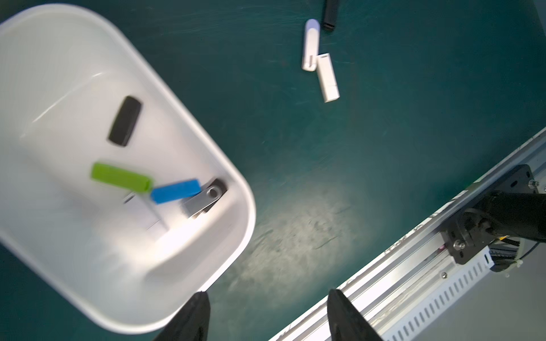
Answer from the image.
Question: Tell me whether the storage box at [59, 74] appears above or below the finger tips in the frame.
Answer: above

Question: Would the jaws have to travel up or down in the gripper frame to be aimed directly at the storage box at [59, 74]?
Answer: up

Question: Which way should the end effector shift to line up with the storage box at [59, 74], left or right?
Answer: left

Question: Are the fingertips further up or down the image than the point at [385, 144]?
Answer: down

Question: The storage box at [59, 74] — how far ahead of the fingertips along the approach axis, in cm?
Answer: about 12.7 cm

